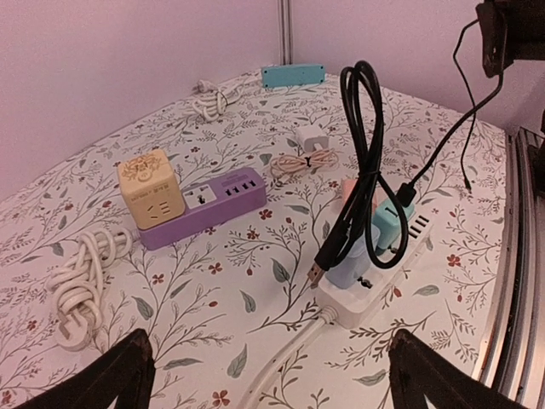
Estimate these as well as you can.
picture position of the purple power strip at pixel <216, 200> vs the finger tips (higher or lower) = higher
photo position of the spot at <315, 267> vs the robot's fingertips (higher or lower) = higher
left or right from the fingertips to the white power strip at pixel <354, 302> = right
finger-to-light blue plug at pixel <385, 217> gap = 16.9 cm
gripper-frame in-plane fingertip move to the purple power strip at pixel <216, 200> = left 6.1 cm, then down 4.9 cm
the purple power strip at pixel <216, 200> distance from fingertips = 24.5 cm
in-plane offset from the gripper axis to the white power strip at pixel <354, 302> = right 6.8 cm, then down 8.1 cm
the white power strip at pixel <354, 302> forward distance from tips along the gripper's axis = 10.3 cm
